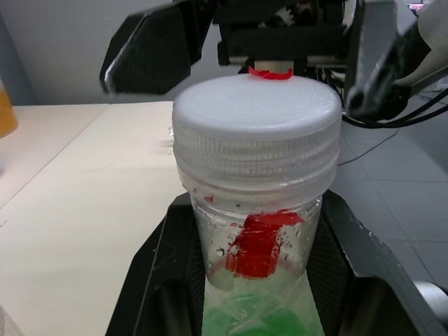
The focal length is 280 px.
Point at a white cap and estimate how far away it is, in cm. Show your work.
Location: (254, 112)
Endpoints: (174, 127), (338, 138)
Size in pixels = √((338 - 174)² + (138 - 127)²) = 164 px
Actual size ≈ 3.5 cm
Depth = focal length × actual size / size in pixels = 280 × 3.5 / 164 = 6.0 cm
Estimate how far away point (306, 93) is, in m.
0.063
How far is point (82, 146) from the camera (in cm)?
46.7
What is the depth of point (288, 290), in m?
0.075
